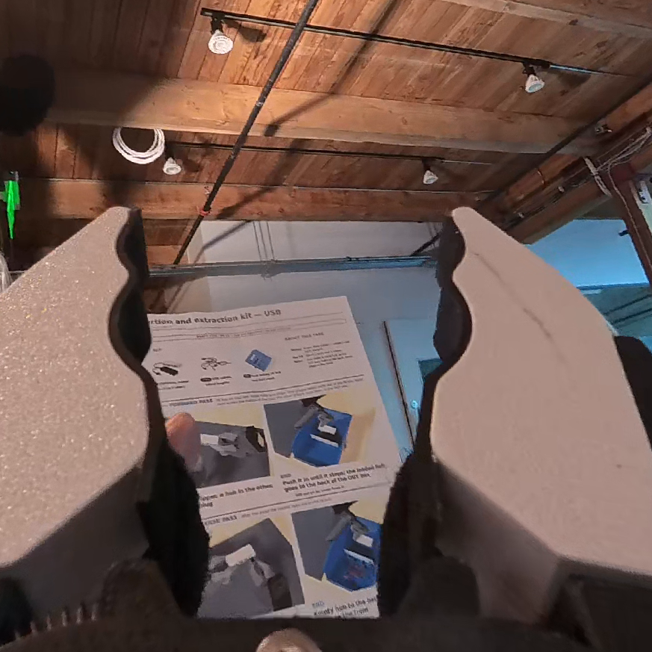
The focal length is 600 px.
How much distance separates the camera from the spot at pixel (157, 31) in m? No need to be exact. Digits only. 3.0
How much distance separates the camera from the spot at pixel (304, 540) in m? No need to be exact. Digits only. 0.6
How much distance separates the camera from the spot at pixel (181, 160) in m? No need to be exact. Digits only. 4.3
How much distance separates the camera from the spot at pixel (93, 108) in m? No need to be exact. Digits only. 3.1
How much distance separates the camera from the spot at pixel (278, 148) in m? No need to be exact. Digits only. 4.4
